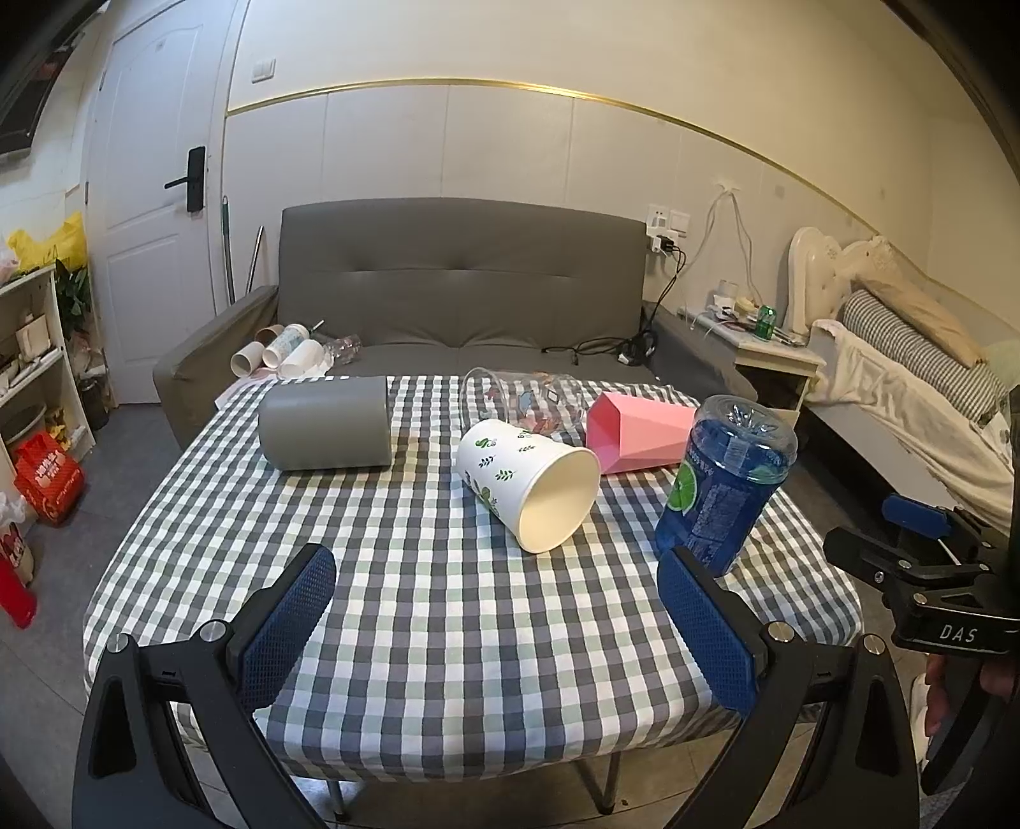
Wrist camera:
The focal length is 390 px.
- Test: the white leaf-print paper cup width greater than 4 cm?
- yes
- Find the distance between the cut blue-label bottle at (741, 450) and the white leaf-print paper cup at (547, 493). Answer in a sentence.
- That's roughly 13.0 cm.
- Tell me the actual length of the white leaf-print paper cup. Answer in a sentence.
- That's around 9.7 cm.
